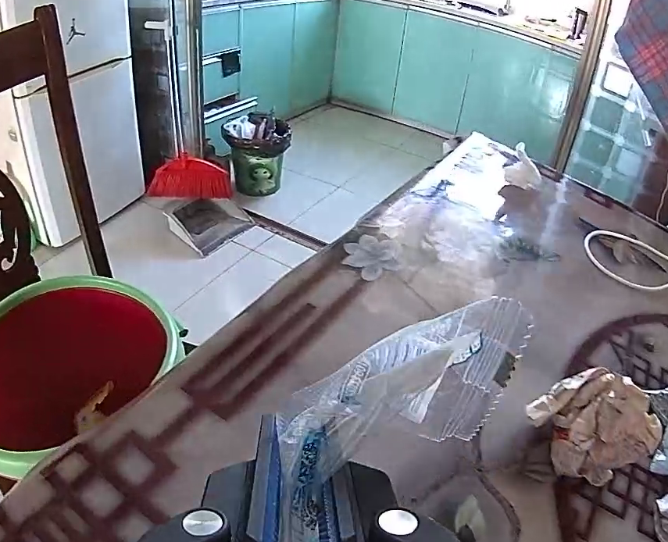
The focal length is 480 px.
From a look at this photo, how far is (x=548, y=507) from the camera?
25.6 centimetres

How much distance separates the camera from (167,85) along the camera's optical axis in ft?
5.162

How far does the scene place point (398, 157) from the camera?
7.863ft

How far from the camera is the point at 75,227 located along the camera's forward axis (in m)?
1.610

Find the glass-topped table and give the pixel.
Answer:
(212,381)

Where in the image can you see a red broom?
(187, 174)

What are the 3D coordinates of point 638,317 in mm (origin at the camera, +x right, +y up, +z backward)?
(311, -40, -417)

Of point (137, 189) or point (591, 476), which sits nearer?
point (591, 476)

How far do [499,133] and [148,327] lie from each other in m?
2.465

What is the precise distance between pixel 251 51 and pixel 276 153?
2.185 ft

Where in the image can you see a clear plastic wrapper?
[409, 381]

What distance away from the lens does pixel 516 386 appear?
1.094 feet

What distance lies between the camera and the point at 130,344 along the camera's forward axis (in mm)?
520

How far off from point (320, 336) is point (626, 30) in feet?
3.238

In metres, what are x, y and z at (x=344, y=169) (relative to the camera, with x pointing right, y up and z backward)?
(0.055, 0.473, -2.217)

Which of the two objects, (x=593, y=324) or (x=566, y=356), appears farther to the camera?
(x=593, y=324)

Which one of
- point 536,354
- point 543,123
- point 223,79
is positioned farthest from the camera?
point 543,123

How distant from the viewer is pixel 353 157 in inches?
91.98

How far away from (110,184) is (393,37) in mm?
1771

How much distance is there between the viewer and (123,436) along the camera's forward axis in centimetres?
26.5
